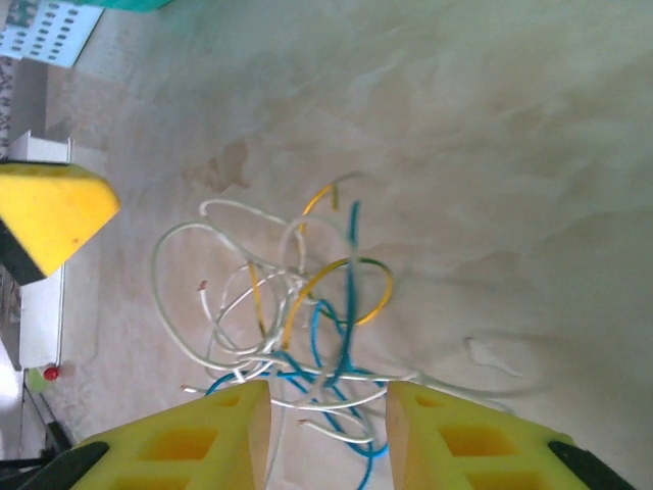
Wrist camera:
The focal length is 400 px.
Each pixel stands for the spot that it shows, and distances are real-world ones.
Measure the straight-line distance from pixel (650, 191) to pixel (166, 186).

0.260 m

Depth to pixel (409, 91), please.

0.136 m

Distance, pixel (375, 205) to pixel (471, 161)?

0.038 m

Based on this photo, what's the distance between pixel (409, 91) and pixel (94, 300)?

0.367 m

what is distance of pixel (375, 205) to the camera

0.145 m

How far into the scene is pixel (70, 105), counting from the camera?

0.470 m

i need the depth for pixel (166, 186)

0.273 m

